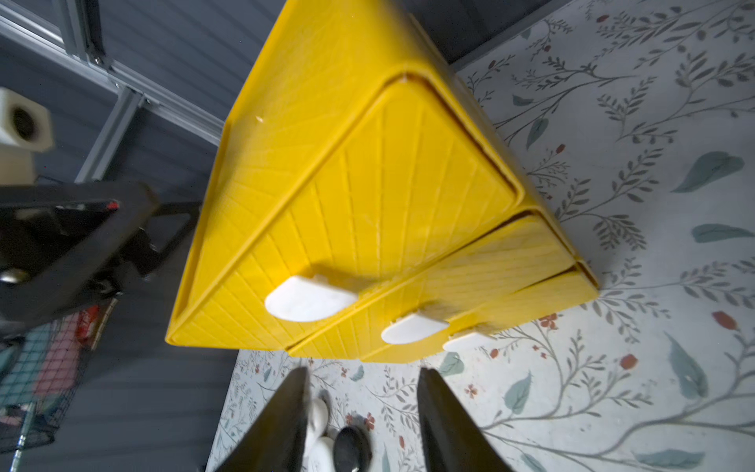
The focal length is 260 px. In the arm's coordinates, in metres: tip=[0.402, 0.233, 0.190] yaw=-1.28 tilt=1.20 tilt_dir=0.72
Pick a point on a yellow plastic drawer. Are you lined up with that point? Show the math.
Yellow plastic drawer: pixel (520, 254)
Where the gripper would land if lowered straight down: (539, 395)
Offset right in the image ≈ 0.046 m, after correcting for the viewing angle (in raw pixels, the point is left of the landing spot)
Offset up in the image ≈ 0.052 m
Image right, in the arm's axes = (cos(yaw), sin(yaw)) = (cos(-1.28), sin(-1.28)) = (0.287, -0.958)
Image up, in the arm's axes = (-sin(yaw), cos(yaw)) = (0.958, 0.287)
Move = offset right × image right + offset up × image up = 0.046 × (0.287, -0.958) + 0.052 × (0.958, 0.287) = (0.063, -0.029) m
Target = tip + move = (0.402, 0.233) + (0.063, -0.029) = (0.465, 0.204) m
Distance to move = √(0.063² + (-0.029)²) = 0.069 m
Lined up (within 0.02 m)? 0.069 ≥ 0.02, so no
